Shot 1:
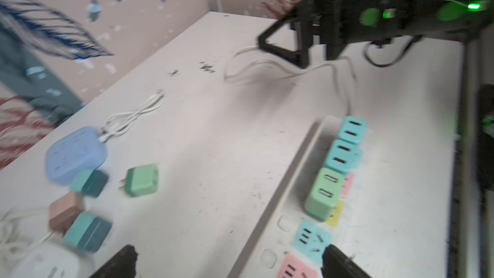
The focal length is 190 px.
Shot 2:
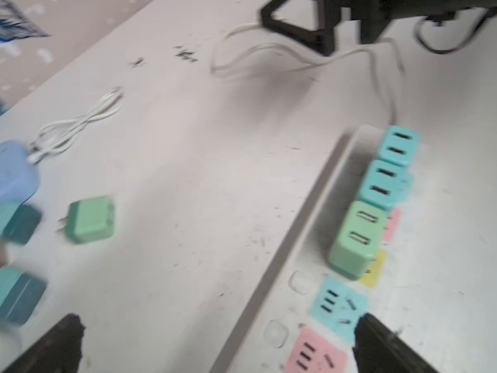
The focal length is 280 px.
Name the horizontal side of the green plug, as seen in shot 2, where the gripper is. Right.
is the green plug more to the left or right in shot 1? Left.
